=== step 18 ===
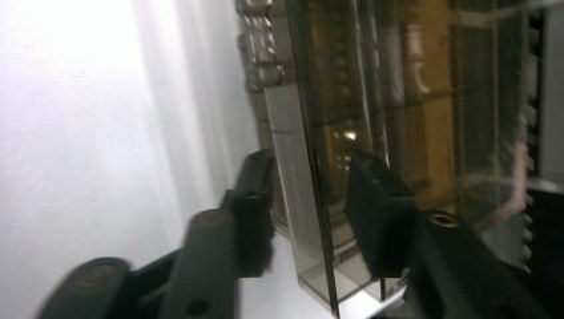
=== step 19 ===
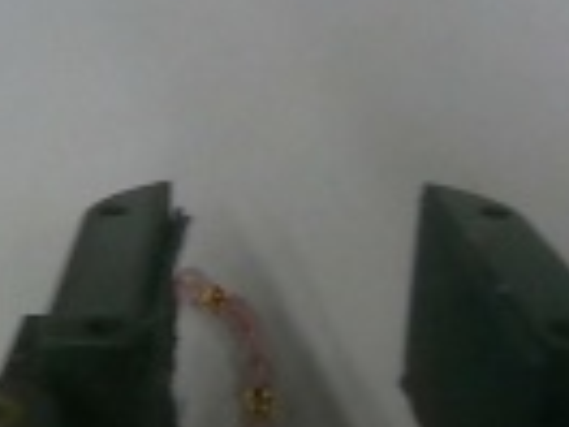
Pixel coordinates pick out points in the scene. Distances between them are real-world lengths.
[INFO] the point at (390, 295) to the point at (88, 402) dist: 0.065 m
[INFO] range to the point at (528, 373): 0.073 m
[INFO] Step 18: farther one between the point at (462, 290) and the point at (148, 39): the point at (148, 39)
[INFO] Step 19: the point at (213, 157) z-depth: 0.139 m
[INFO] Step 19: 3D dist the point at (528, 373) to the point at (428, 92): 0.078 m
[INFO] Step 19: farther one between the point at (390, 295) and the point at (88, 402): the point at (390, 295)
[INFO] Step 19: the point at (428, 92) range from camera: 0.145 m
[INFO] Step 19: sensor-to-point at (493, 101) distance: 0.145 m
